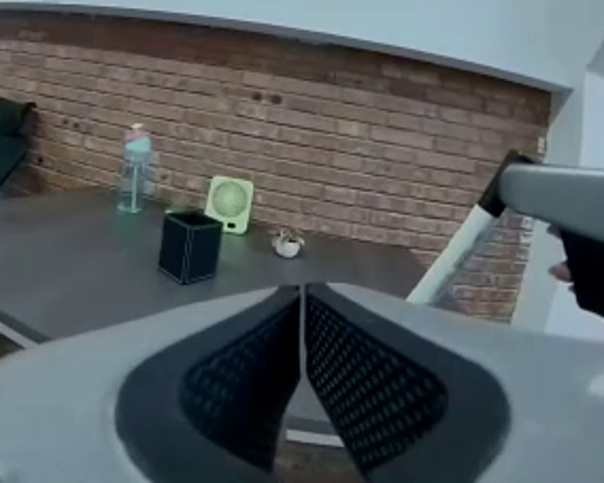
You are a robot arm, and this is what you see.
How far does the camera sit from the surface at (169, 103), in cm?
108.1 centimeters
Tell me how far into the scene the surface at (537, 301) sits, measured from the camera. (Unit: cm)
112.6 centimeters
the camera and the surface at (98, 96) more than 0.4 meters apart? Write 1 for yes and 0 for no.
1
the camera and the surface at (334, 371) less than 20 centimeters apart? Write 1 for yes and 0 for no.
1
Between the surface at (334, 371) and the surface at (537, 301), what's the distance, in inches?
53.7 inches
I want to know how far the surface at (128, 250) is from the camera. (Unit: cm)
72.1 centimeters
